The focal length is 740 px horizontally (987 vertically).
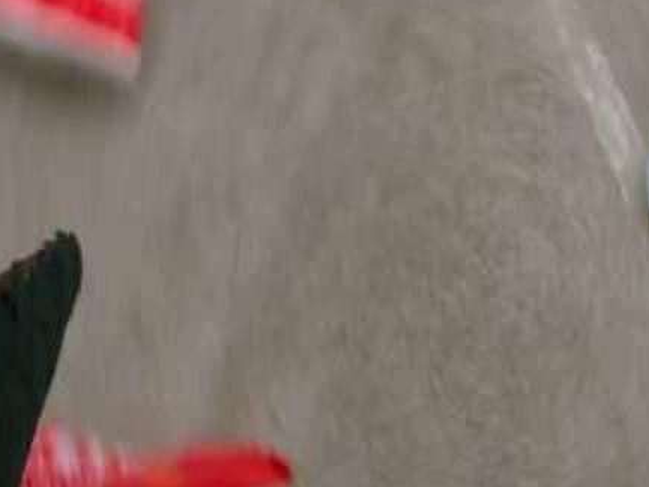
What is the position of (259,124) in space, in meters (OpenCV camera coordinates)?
(-0.039, -0.054, 0.443)

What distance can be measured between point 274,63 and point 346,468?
0.628 ft

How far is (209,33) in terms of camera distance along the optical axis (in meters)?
0.45

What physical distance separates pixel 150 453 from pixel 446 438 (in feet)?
0.56

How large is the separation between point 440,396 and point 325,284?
85 millimetres

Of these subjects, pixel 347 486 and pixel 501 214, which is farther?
pixel 501 214

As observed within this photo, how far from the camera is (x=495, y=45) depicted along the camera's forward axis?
1.760ft

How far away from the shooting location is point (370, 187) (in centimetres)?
45.9

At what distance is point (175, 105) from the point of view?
0.42m

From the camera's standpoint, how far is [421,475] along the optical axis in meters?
0.41

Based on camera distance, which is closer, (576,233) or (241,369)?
(241,369)

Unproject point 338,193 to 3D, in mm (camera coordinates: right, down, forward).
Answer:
(9, -23, 449)

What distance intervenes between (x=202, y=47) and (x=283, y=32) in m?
0.06

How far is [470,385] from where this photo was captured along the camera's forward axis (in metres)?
0.45

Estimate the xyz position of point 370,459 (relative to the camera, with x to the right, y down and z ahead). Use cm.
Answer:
(2.6, 9.0, 40.6)

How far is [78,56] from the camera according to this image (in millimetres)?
402

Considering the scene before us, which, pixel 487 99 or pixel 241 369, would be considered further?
pixel 487 99

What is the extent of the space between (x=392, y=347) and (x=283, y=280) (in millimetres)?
72

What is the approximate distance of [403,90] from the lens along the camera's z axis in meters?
0.49

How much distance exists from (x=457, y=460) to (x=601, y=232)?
7.28 inches

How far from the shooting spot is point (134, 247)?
390 mm
